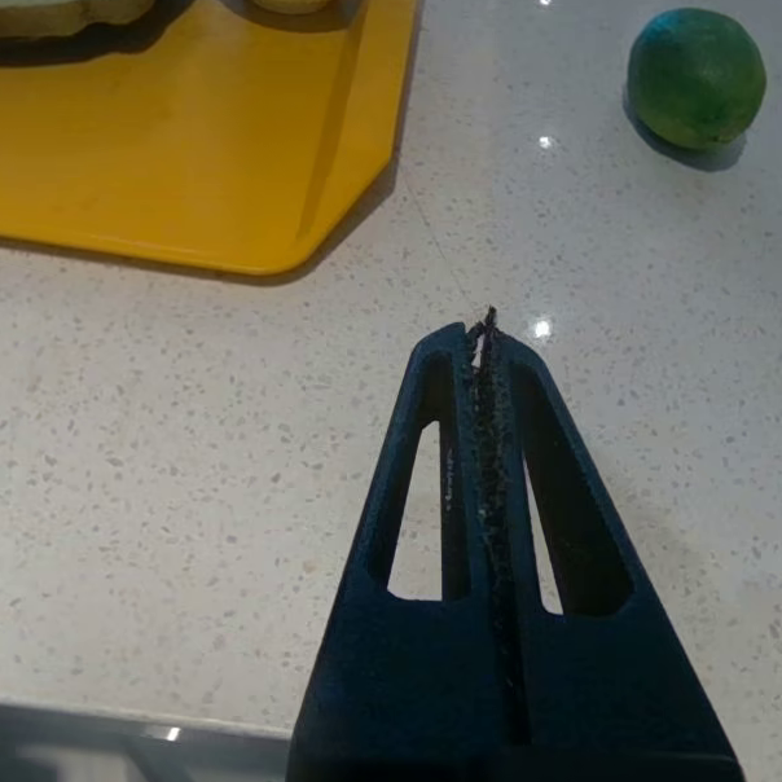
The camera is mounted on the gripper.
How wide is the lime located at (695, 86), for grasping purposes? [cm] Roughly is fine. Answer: 7 centimeters
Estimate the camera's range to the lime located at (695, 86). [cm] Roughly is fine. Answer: 41 centimeters
